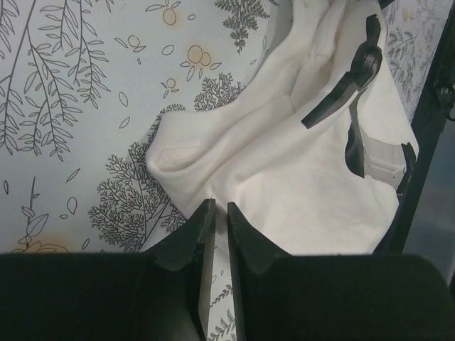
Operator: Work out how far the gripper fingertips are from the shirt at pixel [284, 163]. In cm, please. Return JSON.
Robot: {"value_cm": 5.4}
